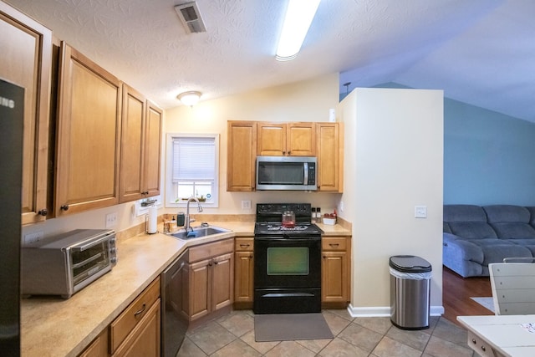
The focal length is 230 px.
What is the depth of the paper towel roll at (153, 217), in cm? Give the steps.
Edge pixels: (152, 205), (151, 234)
True span: about 30.6 cm
Apparent span = sqrt((152 - 151)^2 + (234 - 205)^2) = 29 px
Depth = focal length * true span / apparent span = 230 * 30.6 / 29 = 242.7 cm
